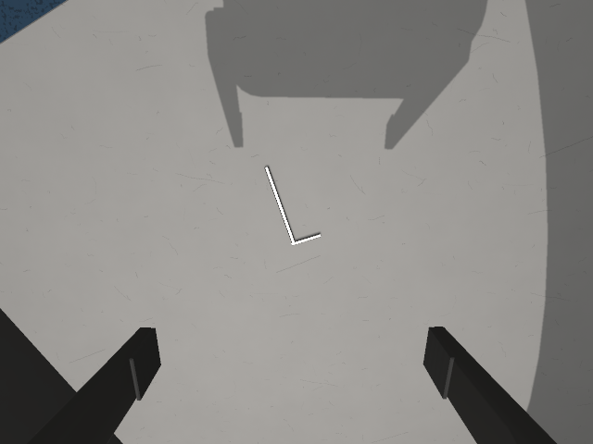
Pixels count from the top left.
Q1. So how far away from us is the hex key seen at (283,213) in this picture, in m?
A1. It's 0.260 m away.

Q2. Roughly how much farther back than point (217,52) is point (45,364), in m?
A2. Approximately 0.260 m.

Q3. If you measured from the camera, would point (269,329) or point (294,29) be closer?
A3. Going with point (294,29).

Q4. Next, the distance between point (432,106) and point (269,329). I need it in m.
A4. About 0.256 m, straight-line.

